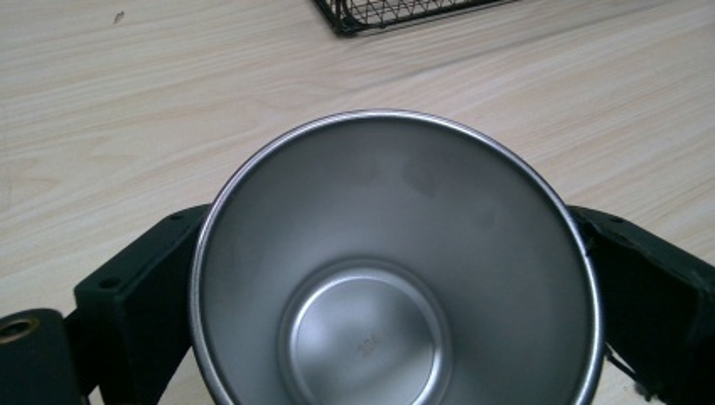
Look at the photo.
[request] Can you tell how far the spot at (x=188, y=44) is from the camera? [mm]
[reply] The camera is 269 millimetres from the spot at (x=188, y=44).
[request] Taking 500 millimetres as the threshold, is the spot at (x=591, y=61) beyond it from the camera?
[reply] no
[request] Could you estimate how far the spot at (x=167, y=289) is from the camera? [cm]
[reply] 7.0 centimetres, roughly.
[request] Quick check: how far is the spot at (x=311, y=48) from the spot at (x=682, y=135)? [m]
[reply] Close to 0.263 metres.
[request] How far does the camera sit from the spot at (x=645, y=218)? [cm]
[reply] 20.7 centimetres, roughly.
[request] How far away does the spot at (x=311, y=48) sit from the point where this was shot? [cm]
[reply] That's 27.2 centimetres.
